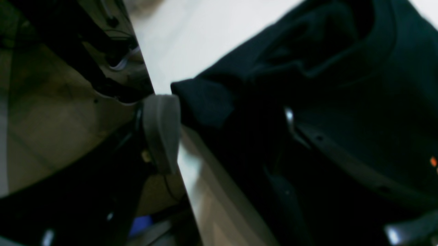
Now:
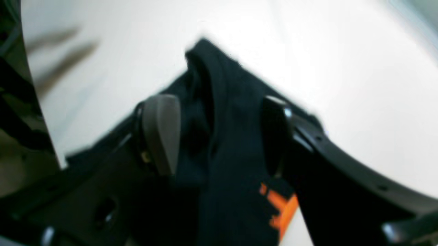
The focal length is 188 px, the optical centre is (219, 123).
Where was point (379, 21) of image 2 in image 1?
out of view
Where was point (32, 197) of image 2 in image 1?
on the gripper
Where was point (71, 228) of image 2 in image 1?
on the gripper
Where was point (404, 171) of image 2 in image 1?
out of view
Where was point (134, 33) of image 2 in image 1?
out of view
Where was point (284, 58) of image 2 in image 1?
out of view
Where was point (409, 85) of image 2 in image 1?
out of view
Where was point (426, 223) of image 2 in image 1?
on the gripper
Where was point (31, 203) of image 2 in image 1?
on the gripper
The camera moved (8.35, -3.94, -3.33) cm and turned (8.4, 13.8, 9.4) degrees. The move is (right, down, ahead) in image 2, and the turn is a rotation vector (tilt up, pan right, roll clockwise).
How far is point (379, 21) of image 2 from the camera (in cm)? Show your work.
Match in image 1: out of view, so can't triangulate
Depth by eye ≈ 39.4 cm
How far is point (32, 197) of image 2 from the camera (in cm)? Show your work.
Match in image 1: it moves with the camera, so can't triangulate
Depth by eye ≈ 4.8 cm
